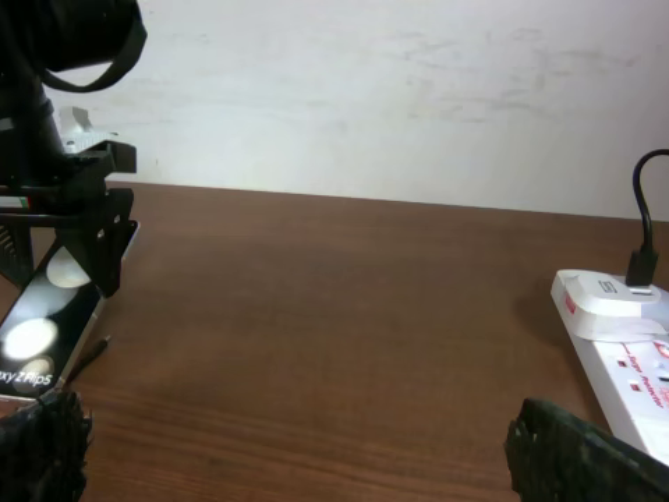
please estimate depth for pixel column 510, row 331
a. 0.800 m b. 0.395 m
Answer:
b
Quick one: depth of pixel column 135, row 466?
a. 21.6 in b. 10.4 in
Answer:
b
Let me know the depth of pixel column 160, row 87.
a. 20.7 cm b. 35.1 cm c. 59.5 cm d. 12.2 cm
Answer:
c
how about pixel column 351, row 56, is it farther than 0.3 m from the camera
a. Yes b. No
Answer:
a
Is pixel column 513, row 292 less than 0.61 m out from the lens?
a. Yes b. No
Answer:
a
